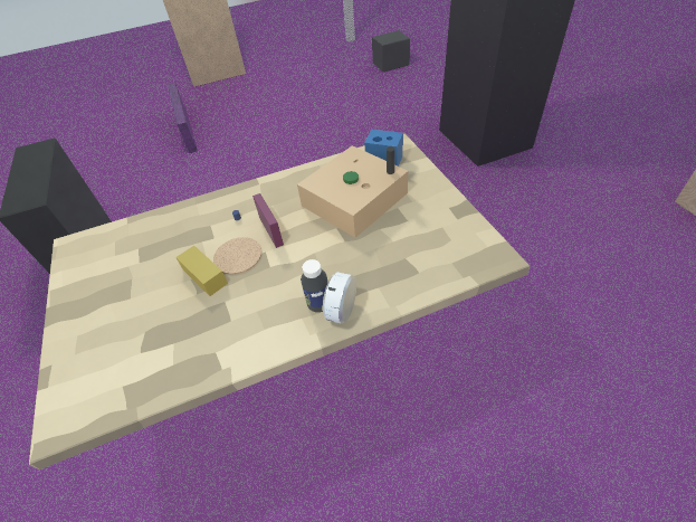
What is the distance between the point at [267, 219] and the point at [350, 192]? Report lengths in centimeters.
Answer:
18 centimeters
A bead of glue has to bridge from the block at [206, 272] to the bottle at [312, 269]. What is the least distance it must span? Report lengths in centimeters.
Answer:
17 centimeters
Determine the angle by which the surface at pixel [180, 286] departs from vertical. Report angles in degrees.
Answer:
90°
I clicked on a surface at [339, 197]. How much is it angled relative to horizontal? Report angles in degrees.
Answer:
0°
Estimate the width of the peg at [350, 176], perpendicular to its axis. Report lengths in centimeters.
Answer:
3 centimeters
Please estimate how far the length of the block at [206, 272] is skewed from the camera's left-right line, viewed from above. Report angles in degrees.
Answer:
45°
